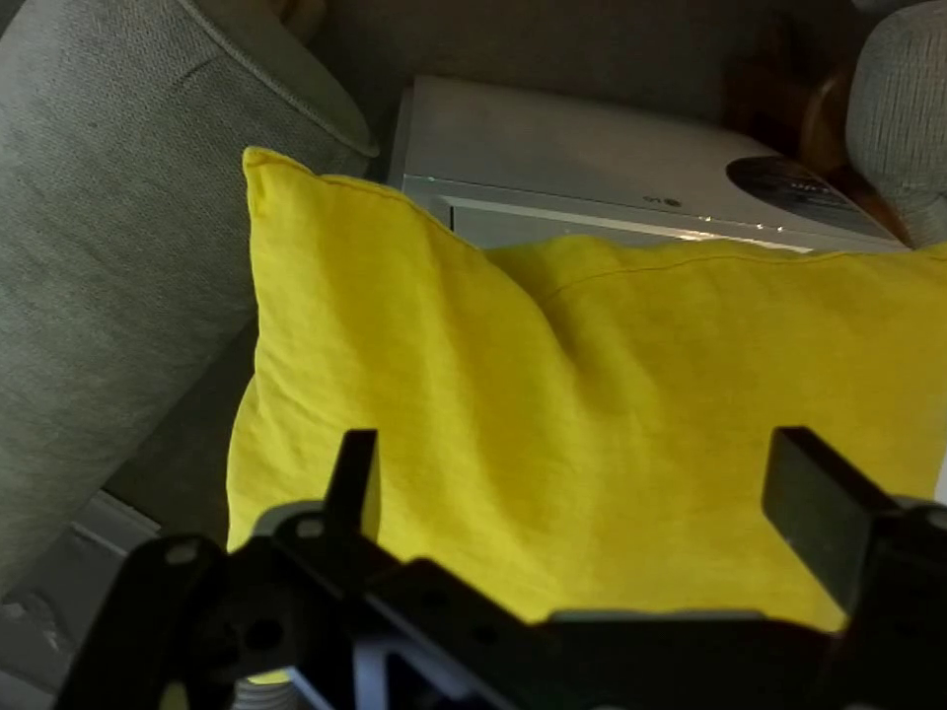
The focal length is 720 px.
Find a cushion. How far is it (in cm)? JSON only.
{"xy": [643, 395], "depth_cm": 31.7}
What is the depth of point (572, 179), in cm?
63.1
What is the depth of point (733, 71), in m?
1.179
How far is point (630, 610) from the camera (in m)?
0.336
